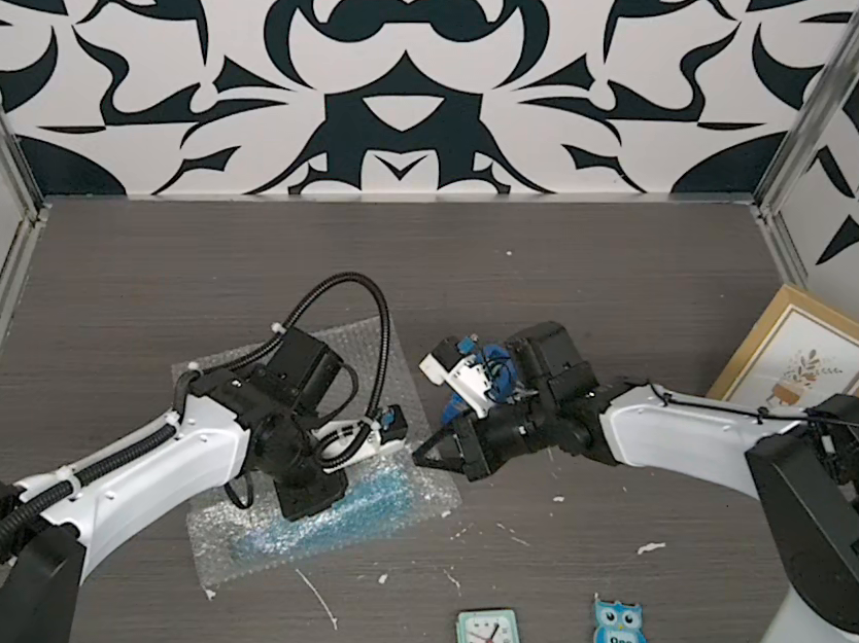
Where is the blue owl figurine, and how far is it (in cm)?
(620, 639), 81.1 cm
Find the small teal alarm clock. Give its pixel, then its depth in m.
(488, 636), 0.806 m
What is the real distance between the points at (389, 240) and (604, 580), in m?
0.592
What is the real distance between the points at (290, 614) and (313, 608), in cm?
2.5
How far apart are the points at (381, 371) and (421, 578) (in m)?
0.262
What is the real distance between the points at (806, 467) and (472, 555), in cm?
46.1
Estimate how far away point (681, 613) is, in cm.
84.2
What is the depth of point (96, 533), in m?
0.467
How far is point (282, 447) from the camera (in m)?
0.671
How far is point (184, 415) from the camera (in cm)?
59.5
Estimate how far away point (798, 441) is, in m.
0.508
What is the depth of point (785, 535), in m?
0.511
